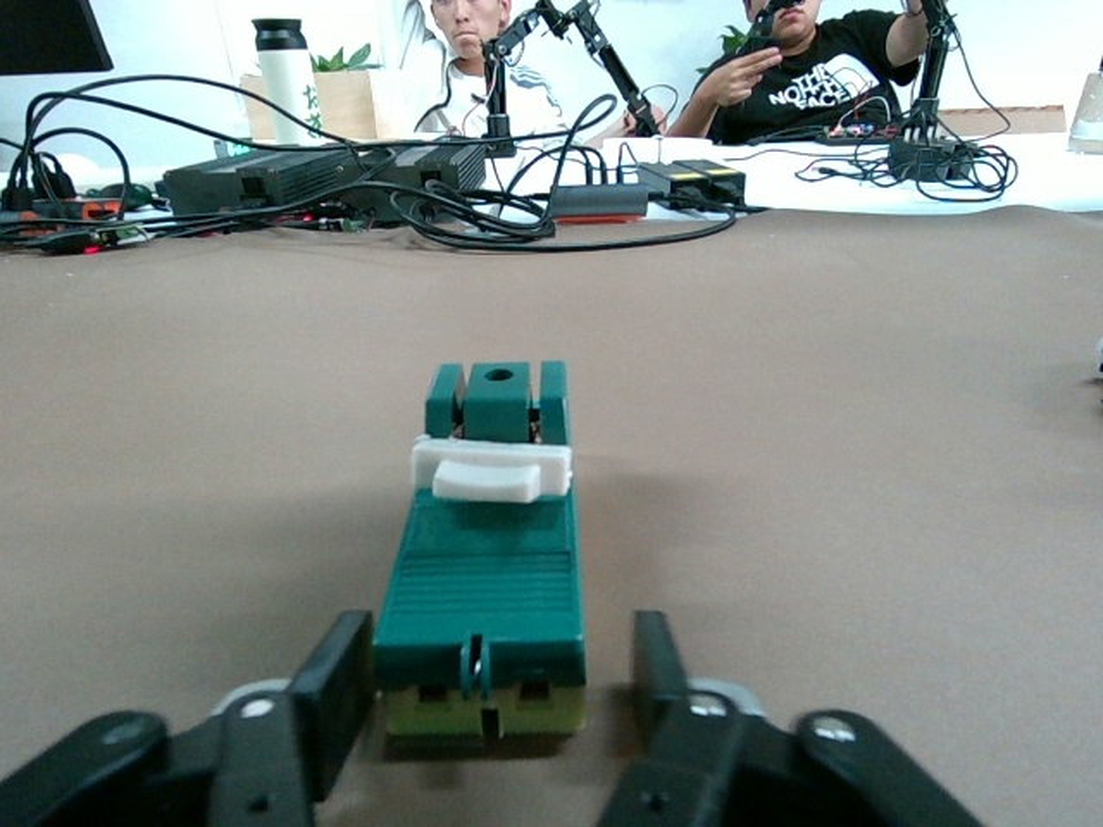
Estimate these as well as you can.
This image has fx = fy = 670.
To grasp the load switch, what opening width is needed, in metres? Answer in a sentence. The load switch has a width of 0.042 meters.
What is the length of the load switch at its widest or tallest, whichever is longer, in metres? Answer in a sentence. The longest visible dimension of the load switch is 0.097 meters.
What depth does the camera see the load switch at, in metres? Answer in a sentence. In camera coordinates, the load switch has a depth of 0.146 meters.
